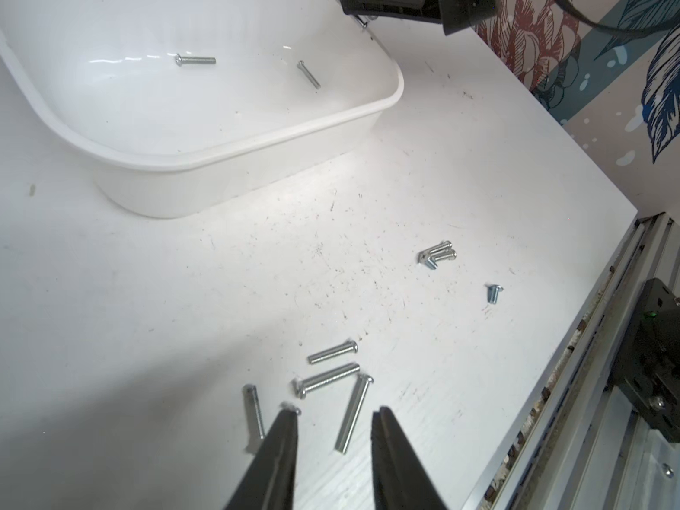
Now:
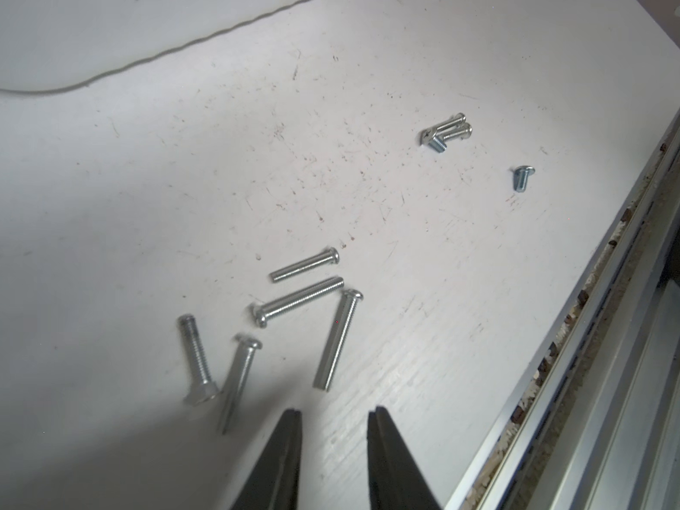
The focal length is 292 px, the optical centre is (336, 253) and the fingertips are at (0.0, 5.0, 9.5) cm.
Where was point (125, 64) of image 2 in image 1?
[224, 199]
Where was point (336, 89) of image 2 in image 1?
[360, 218]
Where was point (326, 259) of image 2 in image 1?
[348, 349]
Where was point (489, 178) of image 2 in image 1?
[469, 291]
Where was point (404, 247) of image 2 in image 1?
[404, 342]
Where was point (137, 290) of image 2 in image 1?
[218, 362]
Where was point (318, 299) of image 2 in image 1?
[341, 380]
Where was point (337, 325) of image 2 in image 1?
[354, 402]
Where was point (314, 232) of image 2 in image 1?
[339, 327]
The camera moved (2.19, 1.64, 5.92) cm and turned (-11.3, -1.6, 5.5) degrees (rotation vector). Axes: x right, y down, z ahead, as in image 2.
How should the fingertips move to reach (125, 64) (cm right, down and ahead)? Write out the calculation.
Same point in image 1: (224, 199)
Lens distortion: small
With the camera's turn undone = (224, 199) rotated by (11.3, 1.6, -5.5) degrees = (220, 149)
Shift in x = 220 - 125 = 95 px
Pixels from centre = 220 - 336 = -116 px
Depth = (focal length × move right - pixels from centre × move ahead) / shift = (292 × 2.19 - (-116) × 5.92) / 95 = (639.48 - (-686.72)) / 95 = 1326.2 / 95 = 14.0 cm
Right of the camera ≈ -10.1 cm
Down from the camera ≈ -8.5 cm
From the fingertips = (right, down, depth) - fingertips = (-10.1, -8.5, 14.0) - (0.0, 5.0, 9.5) = (-10.1, -13.5, 4.5) cm
If I closed now, would that point be between the fingertips? no
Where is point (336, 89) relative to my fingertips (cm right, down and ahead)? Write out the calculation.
Same point in image 1: (360, 218)
Lens distortion: small, but non-square pixels can throw off triangulation
Depth by eye ≈ 18.0 cm
Right of the camera ≈ 0.0 cm
Down from the camera ≈ -9.5 cm
From the fingertips = (right, down, depth) - fingertips = (0.0, -9.5, 18.0) - (0.0, 5.0, 9.5) = (0.0, -14.5, 8.5) cm
If I closed now, would that point be between the fingertips? no
